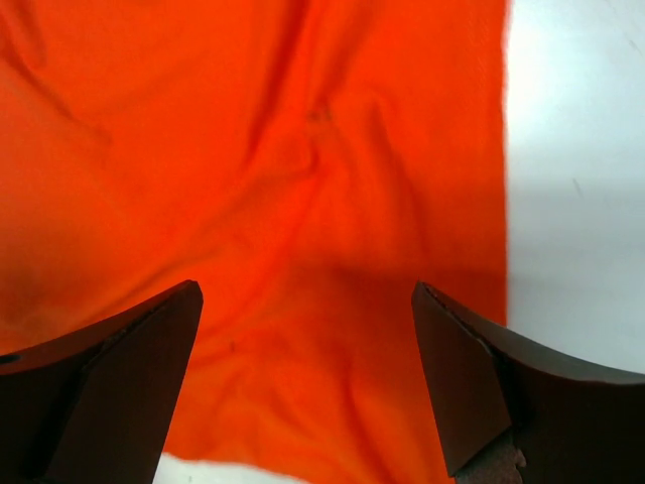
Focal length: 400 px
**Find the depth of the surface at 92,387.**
0.080 m

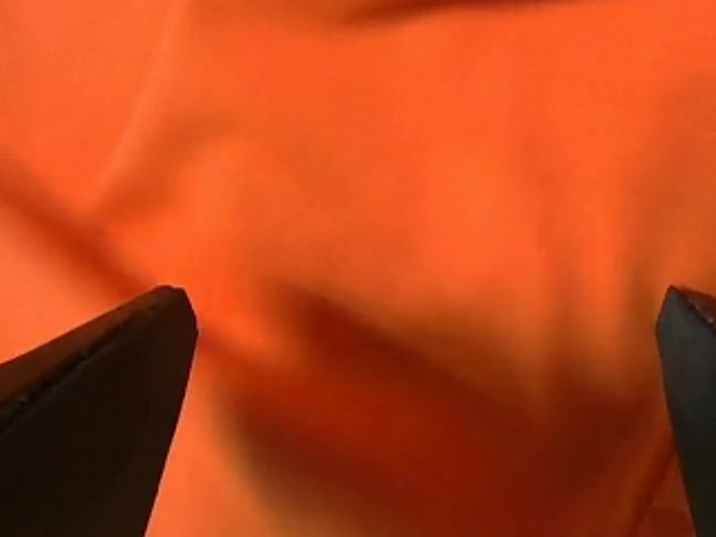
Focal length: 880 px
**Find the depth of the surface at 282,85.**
0.166 m

